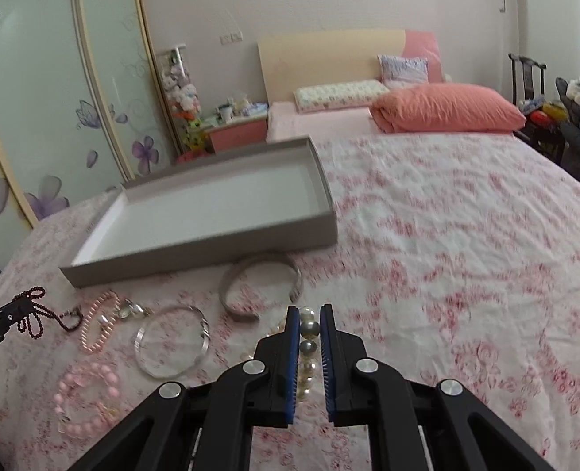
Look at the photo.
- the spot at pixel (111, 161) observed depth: 53.3 inches.
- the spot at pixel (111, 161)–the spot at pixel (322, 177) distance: 62.9 inches.
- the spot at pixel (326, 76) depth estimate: 74.4 inches.
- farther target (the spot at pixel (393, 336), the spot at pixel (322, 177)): The spot at pixel (322, 177).
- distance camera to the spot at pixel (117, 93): 53.3 inches.
